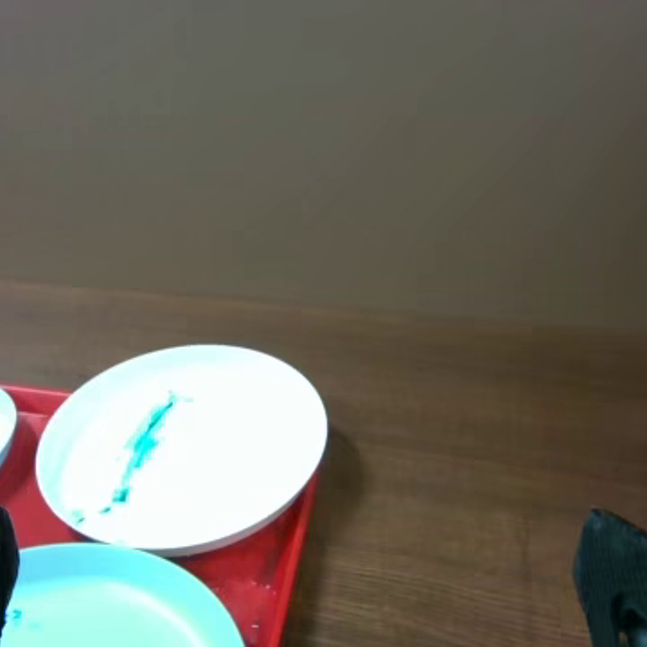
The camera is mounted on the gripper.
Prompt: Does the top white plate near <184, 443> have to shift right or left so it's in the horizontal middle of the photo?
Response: right

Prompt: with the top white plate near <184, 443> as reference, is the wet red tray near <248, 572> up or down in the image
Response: down

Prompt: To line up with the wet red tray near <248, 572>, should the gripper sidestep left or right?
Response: left

